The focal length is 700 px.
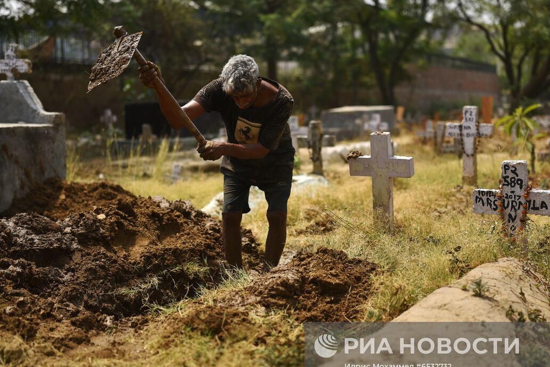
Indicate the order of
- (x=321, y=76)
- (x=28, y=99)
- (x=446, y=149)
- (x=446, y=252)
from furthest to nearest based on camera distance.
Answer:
(x=321, y=76) → (x=446, y=149) → (x=28, y=99) → (x=446, y=252)

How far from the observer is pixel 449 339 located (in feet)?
11.1

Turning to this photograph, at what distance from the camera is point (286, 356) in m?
3.50

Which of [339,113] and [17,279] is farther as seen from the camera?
[339,113]

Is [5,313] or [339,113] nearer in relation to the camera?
[5,313]

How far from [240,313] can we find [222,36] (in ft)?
77.8

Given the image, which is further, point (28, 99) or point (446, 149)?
point (446, 149)

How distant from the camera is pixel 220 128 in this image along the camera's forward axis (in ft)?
65.6

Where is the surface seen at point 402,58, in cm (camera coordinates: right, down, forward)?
(545, -536, 2959)

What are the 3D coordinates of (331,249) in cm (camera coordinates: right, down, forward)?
(40, 46, 487)

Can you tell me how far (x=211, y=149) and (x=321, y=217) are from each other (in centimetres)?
265

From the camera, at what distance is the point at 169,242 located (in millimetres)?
5571

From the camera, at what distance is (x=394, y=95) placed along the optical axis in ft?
99.8

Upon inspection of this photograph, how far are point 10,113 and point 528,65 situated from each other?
36730 mm

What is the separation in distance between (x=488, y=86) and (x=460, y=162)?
33.7m

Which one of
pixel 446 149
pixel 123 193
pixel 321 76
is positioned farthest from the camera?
pixel 321 76

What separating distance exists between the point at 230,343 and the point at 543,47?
28693 millimetres

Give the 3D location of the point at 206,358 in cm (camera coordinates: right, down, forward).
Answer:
(-34, 88, 350)

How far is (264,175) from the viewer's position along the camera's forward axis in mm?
5118

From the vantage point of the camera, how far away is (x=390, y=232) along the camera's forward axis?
588 centimetres

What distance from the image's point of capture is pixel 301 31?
26.3 m

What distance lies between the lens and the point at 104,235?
5333mm

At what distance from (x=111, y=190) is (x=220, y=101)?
2.27 metres
